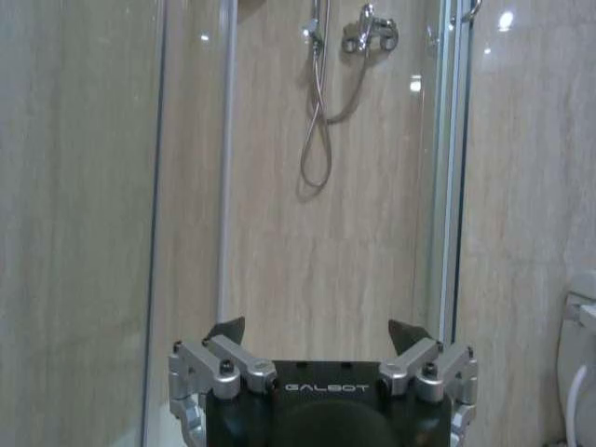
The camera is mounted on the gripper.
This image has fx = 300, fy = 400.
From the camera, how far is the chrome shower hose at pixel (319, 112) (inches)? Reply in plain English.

Around 45.4 inches.

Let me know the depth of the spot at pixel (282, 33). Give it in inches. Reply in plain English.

The spot at pixel (282, 33) sits about 47.6 inches away.

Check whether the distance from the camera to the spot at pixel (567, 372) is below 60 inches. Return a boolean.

true

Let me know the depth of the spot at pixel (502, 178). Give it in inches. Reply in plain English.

The camera is 39.5 inches from the spot at pixel (502, 178).

